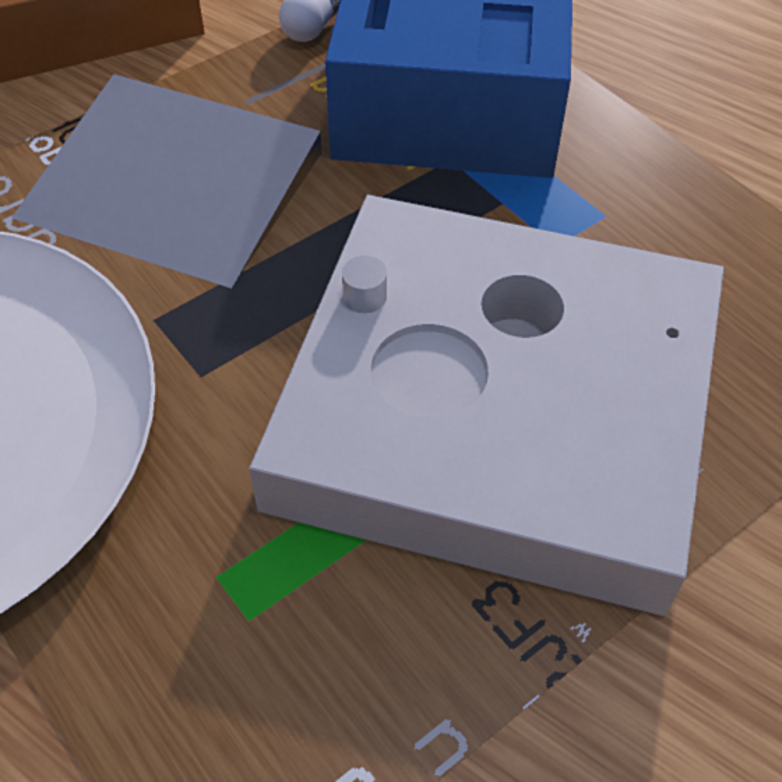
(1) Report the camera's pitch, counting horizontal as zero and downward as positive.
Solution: About 54°
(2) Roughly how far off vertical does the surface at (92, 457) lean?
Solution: About 76°
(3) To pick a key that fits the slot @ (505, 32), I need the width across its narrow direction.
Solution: About 2.0 cm
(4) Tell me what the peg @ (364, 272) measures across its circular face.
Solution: About 1.5 cm
